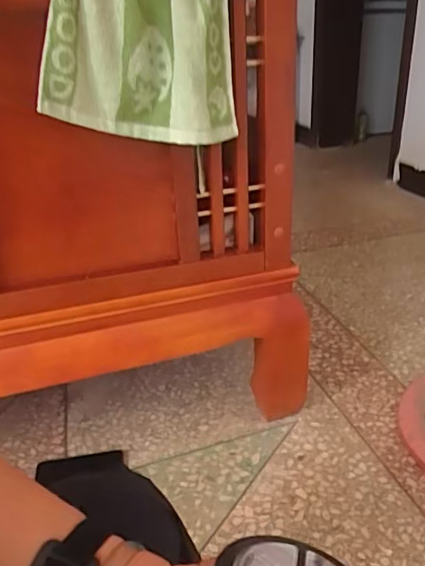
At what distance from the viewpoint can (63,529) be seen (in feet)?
1.066

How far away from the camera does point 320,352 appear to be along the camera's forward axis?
1288mm

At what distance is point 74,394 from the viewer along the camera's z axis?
1.180 m

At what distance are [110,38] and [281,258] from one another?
1.417ft

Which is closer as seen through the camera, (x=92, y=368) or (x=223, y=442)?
(x=92, y=368)

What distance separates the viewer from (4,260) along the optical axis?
0.825m

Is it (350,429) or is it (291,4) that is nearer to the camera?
(291,4)

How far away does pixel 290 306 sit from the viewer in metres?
0.951

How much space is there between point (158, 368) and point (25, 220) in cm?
56.9

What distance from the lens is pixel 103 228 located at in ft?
2.751

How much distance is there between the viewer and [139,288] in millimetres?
877

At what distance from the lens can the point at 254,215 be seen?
3.017 feet

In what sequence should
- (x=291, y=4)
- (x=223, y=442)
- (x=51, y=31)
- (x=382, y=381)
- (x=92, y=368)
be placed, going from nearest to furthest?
(x=51, y=31)
(x=291, y=4)
(x=92, y=368)
(x=223, y=442)
(x=382, y=381)

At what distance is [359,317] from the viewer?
142.3 centimetres

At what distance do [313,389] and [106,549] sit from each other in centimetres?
90.4

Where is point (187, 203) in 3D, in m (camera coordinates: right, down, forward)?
(-0.039, -0.127, 0.853)

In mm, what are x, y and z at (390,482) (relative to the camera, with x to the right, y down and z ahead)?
(326, 365, 911)

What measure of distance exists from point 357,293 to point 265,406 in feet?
2.043

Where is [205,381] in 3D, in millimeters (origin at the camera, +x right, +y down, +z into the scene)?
(-16, 233, 1214)

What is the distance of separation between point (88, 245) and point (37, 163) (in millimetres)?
145

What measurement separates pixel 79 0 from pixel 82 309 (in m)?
0.435

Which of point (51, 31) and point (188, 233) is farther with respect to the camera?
point (188, 233)

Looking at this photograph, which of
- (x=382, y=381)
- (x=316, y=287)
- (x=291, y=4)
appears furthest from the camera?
(x=316, y=287)
